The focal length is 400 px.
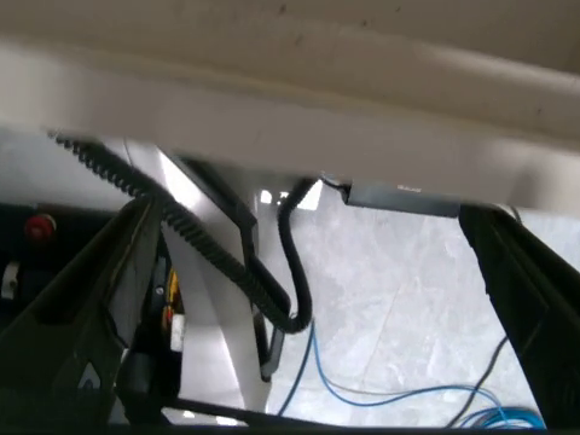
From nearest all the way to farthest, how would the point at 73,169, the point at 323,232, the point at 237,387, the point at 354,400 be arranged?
1. the point at 73,169
2. the point at 237,387
3. the point at 323,232
4. the point at 354,400

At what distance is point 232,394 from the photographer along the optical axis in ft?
1.81

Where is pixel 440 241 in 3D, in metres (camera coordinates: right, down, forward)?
(0.304, 0.047, 0.799)

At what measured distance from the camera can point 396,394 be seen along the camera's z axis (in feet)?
3.35

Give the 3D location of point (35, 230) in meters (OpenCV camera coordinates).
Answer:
(-0.281, 0.014, 0.429)

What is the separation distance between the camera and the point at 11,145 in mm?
395

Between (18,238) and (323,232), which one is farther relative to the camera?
(323,232)

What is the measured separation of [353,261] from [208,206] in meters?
0.44

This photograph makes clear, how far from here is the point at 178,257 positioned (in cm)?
45.6

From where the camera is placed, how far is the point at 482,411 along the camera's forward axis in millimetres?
1014

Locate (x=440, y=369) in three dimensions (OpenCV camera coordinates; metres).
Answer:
(0.376, 0.379, 0.985)

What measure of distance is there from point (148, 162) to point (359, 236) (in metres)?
0.48

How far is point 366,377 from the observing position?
3.210ft

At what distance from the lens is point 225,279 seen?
490mm

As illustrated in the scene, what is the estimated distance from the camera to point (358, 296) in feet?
2.81

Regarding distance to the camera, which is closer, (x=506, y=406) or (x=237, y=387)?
(x=237, y=387)

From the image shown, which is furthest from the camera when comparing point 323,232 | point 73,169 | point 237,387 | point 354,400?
point 354,400

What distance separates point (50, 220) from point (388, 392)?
89.8 cm

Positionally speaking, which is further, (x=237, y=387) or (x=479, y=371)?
(x=479, y=371)

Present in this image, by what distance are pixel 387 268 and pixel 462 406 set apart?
1.754 ft

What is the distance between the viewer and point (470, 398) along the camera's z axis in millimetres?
1031

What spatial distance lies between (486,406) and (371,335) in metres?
0.40

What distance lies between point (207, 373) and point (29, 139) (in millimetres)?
357
